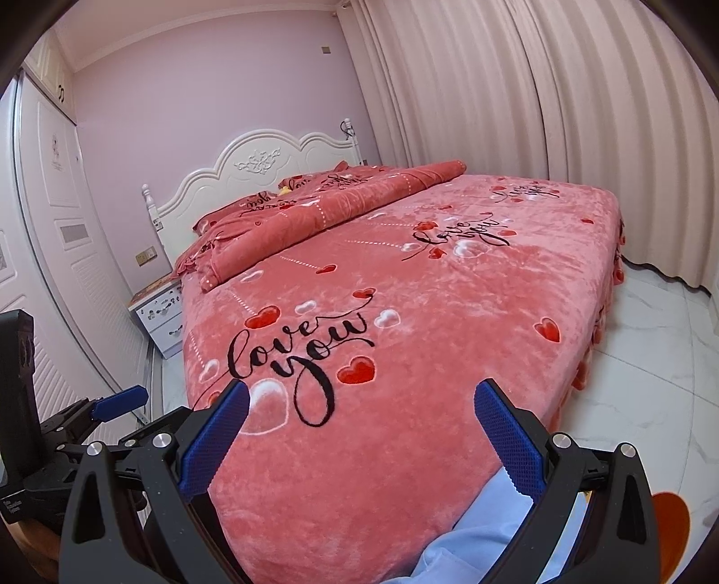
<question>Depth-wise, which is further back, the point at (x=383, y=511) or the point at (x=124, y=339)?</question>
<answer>The point at (x=124, y=339)</answer>
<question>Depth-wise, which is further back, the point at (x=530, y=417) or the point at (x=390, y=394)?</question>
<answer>The point at (x=390, y=394)</answer>
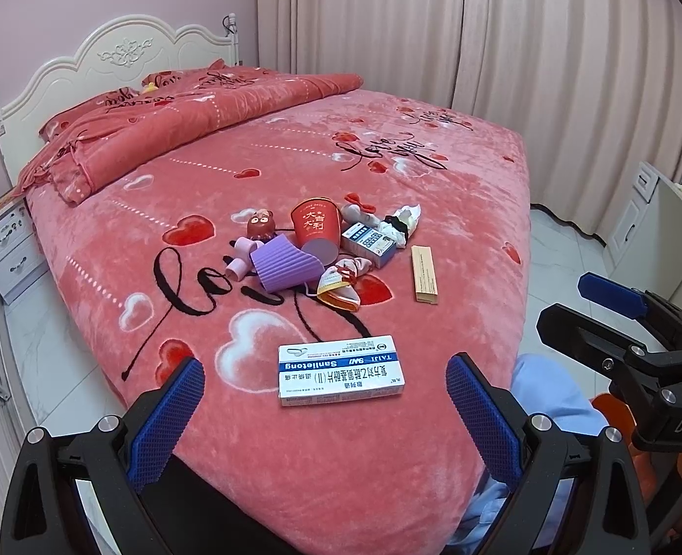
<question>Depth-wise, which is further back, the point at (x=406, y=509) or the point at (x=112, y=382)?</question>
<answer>The point at (x=112, y=382)</answer>
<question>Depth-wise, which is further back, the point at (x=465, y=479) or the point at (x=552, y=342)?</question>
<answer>The point at (x=465, y=479)</answer>
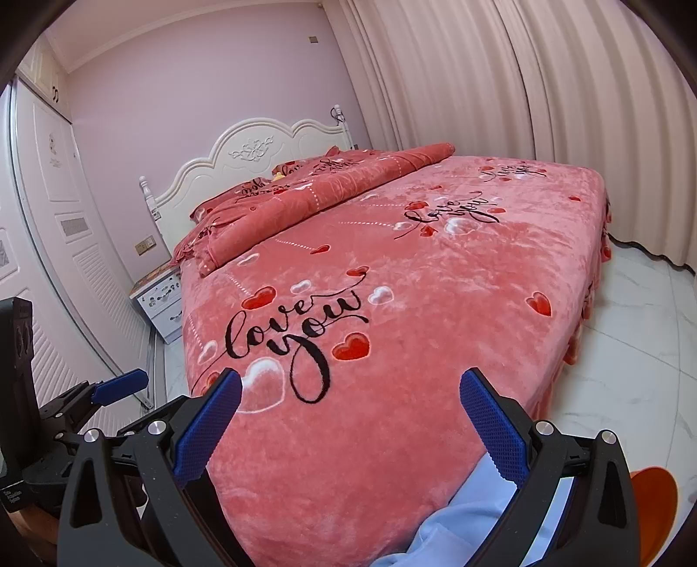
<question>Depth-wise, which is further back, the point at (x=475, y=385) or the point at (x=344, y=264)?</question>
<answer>The point at (x=344, y=264)</answer>
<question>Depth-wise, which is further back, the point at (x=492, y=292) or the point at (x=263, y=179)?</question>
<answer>The point at (x=263, y=179)</answer>
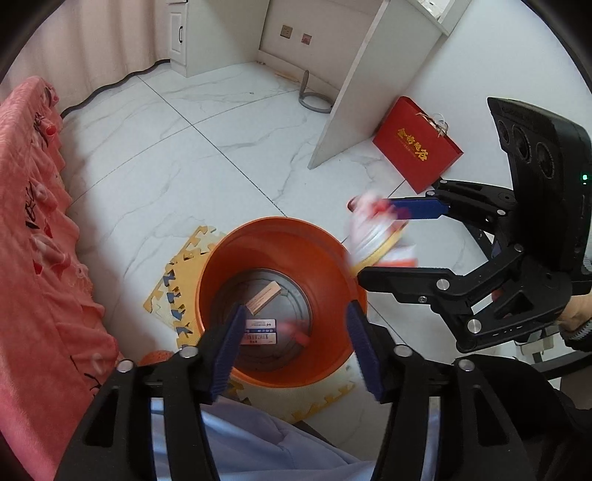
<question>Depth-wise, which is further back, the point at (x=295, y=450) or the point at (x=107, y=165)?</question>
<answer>The point at (x=107, y=165)</answer>
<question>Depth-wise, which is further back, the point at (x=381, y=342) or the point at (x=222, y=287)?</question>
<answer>The point at (x=222, y=287)</answer>
